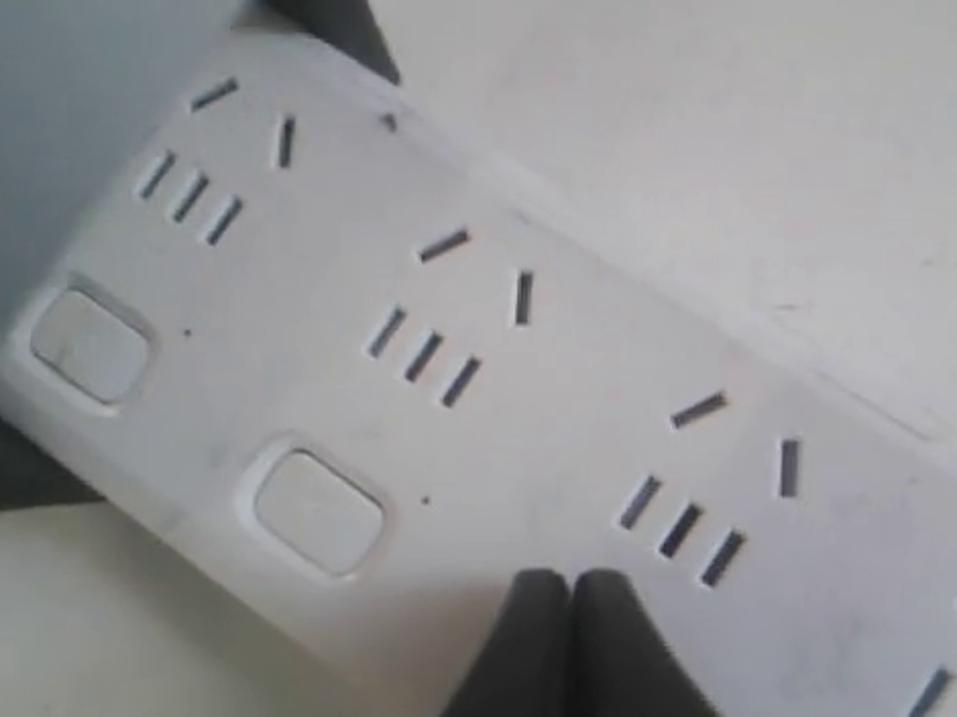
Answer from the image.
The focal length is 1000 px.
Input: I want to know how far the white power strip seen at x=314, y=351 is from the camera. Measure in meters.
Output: 0.142 meters
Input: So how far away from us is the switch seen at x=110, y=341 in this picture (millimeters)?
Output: 145 millimeters
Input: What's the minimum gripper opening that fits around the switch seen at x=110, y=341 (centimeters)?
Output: 1.1 centimeters
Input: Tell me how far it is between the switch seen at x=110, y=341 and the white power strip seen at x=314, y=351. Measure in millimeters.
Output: 30 millimeters
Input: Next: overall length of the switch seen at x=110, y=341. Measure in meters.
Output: 0.017 meters
